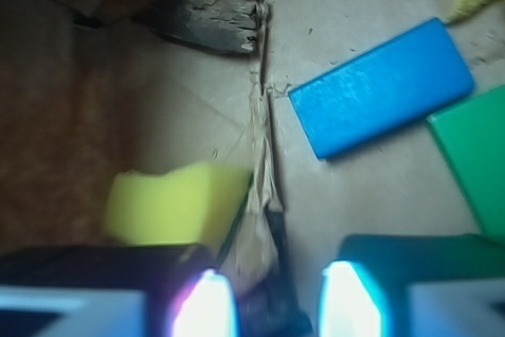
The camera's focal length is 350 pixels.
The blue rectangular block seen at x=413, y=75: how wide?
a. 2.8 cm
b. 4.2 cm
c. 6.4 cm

a. 2.8 cm

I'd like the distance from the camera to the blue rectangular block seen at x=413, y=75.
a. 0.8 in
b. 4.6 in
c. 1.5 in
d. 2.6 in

b. 4.6 in

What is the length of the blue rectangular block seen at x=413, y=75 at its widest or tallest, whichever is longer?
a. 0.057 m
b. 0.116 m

a. 0.057 m

